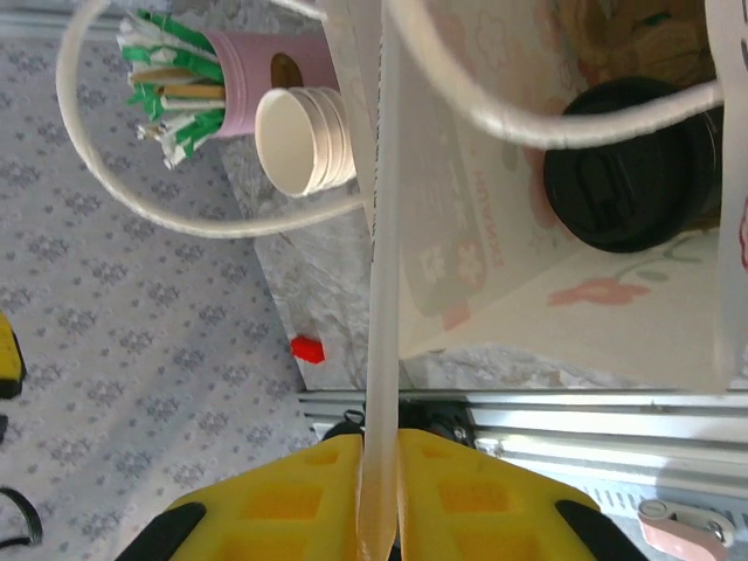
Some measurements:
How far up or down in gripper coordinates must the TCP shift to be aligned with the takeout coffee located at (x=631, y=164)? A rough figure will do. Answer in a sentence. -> The TCP, moving up or down in the gripper frame to center on the takeout coffee located at (x=631, y=164), needs to go 0.03 m up.
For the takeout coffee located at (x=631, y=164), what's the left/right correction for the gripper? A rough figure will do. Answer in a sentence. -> In the left-right direction, the takeout coffee located at (x=631, y=164) is displaced from the claw by 0.12 m to the right.
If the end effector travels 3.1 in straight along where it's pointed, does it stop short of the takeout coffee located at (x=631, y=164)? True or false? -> true
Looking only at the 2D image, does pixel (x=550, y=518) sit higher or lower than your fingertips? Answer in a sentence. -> In the 2D image, pixel (x=550, y=518) appears lower than the fingertips.
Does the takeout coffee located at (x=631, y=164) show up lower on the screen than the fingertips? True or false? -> False.
